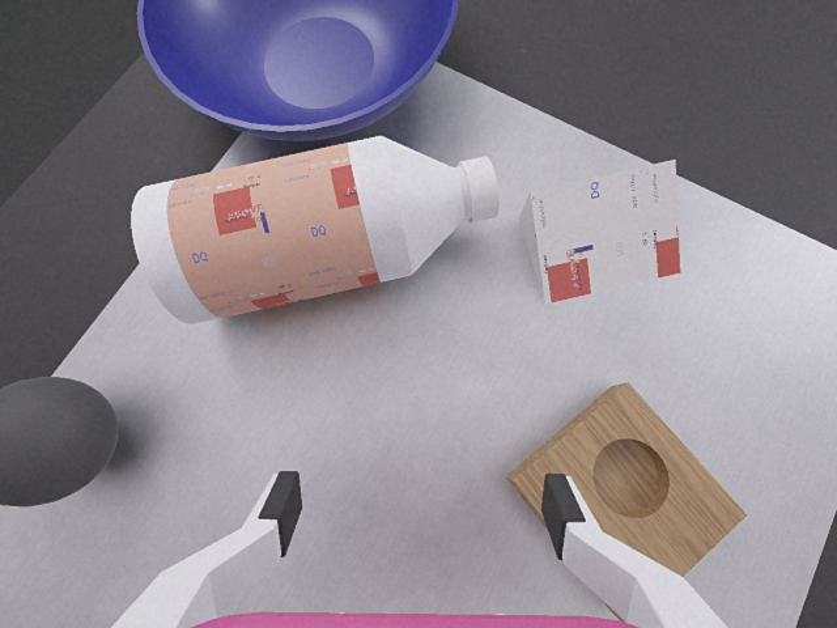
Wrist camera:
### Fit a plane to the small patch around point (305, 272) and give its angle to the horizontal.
62 deg

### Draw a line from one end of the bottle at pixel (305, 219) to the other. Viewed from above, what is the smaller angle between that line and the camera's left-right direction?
13 deg

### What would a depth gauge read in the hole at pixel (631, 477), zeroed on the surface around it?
0.011 m

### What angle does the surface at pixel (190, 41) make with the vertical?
38 deg

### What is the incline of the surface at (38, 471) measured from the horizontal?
49 deg

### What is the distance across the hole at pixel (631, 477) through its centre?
0.034 m

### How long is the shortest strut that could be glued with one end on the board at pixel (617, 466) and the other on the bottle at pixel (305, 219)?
0.102 m

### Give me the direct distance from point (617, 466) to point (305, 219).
0.184 m

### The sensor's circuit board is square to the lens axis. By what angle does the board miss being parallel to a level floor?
14 deg

